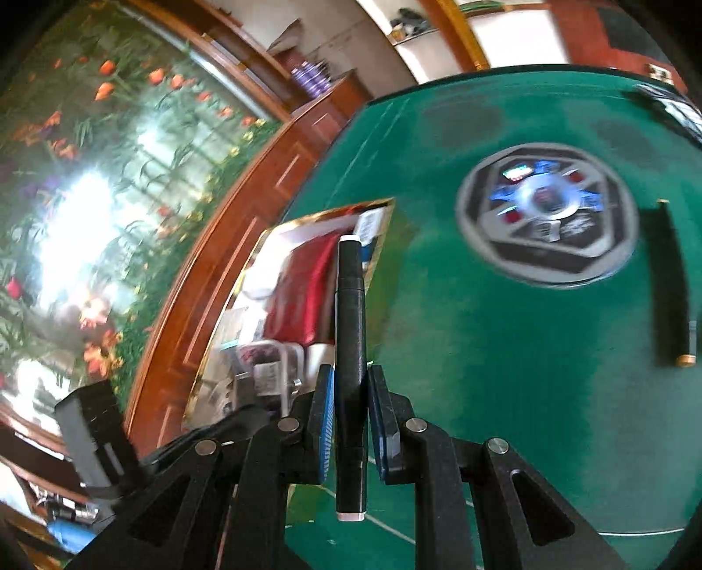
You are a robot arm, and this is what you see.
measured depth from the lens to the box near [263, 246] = 0.386 m
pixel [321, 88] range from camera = 1.123 m
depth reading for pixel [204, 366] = 0.302 m
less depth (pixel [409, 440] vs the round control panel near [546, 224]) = pixel [409, 440]
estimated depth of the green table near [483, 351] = 0.171 m
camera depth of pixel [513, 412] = 0.138 m
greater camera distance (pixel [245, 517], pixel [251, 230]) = pixel [251, 230]
